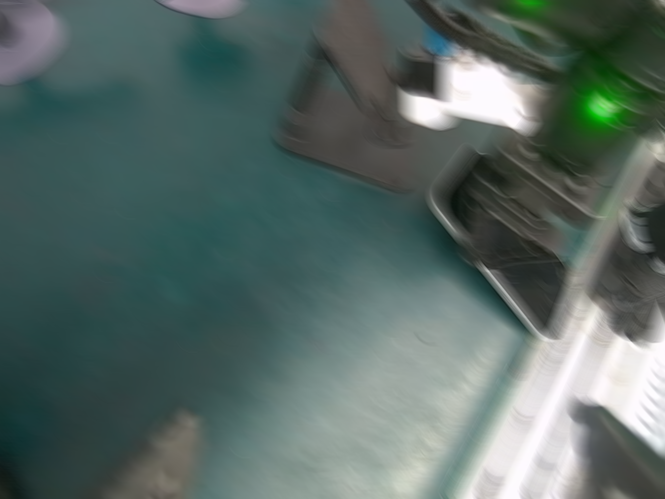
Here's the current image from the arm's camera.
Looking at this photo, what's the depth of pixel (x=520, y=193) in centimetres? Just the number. 21.2
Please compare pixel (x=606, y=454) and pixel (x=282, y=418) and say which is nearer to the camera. pixel (x=606, y=454)
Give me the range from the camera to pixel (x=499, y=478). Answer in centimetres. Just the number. 28.1
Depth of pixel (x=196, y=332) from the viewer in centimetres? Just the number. 28.0
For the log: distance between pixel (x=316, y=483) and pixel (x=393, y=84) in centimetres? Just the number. 26.1
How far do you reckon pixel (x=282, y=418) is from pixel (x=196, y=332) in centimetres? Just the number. 7.8
